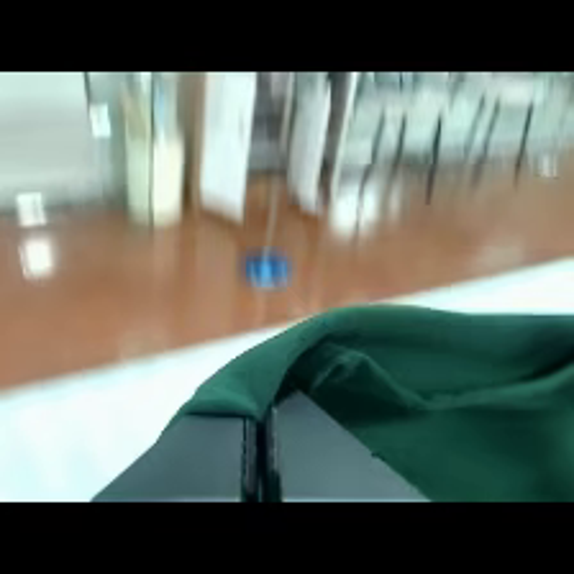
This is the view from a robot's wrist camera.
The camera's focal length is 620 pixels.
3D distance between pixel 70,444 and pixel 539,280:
1.078 meters
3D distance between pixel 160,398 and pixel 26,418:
0.193 meters
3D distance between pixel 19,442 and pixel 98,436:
0.106 meters
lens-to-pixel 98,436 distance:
0.875 meters
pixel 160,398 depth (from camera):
0.951 meters
